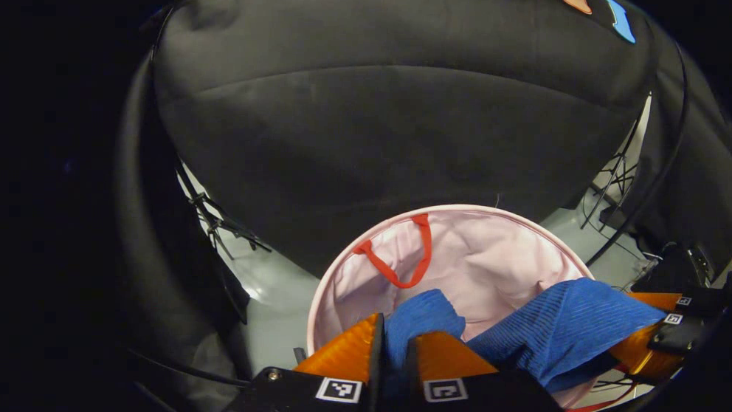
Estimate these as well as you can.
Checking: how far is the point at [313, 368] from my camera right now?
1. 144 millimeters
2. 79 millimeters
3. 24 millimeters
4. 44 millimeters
2
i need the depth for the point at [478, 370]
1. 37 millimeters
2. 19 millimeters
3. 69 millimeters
3
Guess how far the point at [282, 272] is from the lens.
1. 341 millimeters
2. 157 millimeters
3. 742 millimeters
3
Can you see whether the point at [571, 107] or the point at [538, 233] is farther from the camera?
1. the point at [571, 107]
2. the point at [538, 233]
1
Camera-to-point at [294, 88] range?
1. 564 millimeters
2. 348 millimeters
2
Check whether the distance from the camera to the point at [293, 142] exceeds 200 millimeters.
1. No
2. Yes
2
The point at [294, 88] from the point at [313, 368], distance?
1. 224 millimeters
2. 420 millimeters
2
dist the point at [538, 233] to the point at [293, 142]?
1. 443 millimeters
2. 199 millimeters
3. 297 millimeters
1
